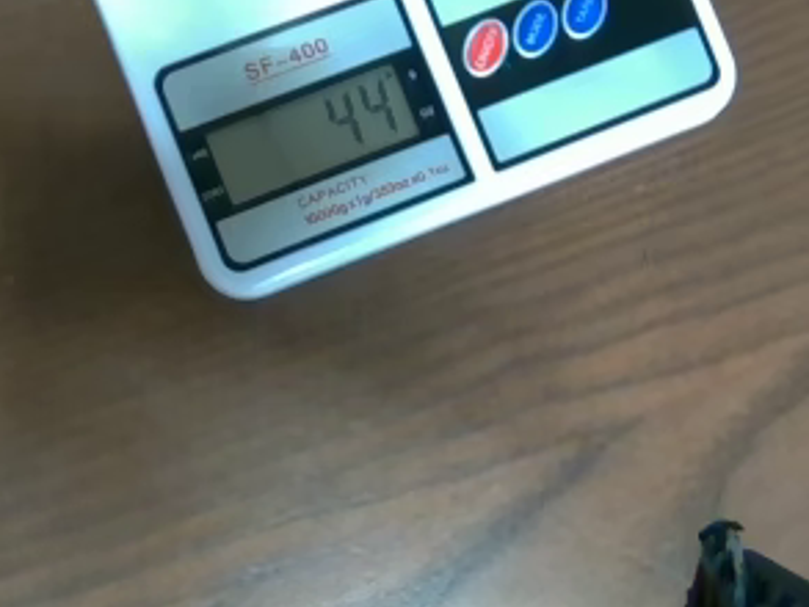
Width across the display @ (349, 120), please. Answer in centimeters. 2.0 centimeters
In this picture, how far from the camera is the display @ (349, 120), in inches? 9.0 inches
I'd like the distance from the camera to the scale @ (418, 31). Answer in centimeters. 23.1 centimeters
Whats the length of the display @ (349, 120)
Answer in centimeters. 5.0 centimeters
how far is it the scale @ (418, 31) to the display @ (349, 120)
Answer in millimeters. 30 millimeters
